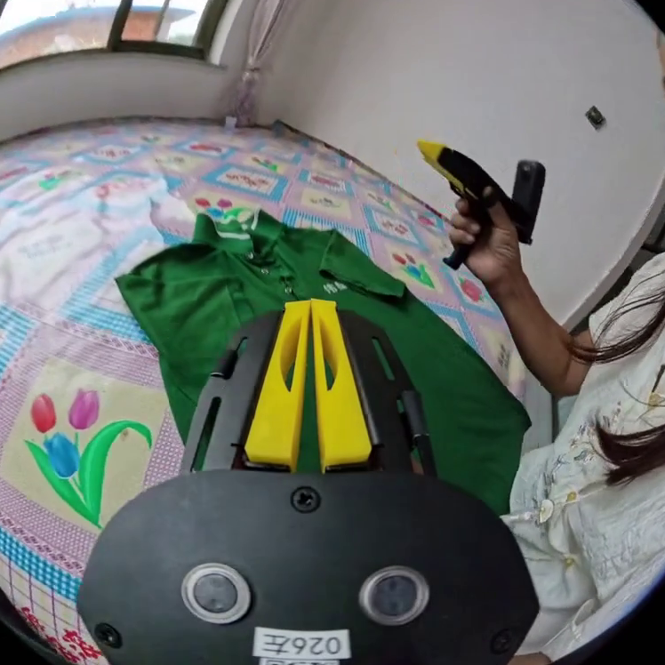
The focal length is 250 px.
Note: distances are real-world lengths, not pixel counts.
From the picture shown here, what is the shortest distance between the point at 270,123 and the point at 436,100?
1180mm

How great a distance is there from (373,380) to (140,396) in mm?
278

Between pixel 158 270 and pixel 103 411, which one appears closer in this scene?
pixel 103 411

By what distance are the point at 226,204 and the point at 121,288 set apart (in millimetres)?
371

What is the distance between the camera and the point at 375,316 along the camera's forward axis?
0.494 metres

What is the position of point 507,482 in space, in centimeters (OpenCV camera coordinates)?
(34.6, 30.0, 37.9)

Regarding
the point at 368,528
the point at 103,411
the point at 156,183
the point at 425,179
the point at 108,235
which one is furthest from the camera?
the point at 425,179

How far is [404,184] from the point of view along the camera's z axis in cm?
128.2

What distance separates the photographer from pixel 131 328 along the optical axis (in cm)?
26.3

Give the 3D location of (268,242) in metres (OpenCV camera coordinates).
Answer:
(-0.127, -0.180, 0.470)

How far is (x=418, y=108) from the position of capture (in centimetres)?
98.0

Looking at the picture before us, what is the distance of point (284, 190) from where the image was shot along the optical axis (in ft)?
2.396

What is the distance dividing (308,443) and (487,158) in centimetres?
145.6

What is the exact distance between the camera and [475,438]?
0.413 m

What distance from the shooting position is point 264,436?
0.069 m

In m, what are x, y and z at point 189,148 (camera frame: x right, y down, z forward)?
(-0.555, -0.718, 0.710)

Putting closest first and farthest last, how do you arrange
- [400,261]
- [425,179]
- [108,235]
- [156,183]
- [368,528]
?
[368,528] < [108,235] < [156,183] < [400,261] < [425,179]

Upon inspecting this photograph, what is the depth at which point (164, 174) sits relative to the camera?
0.524 m

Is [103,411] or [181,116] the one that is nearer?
[103,411]

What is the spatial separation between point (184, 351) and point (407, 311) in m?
0.460

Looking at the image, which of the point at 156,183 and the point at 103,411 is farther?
the point at 156,183

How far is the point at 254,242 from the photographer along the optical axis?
0.451 m

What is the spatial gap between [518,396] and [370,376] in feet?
2.434
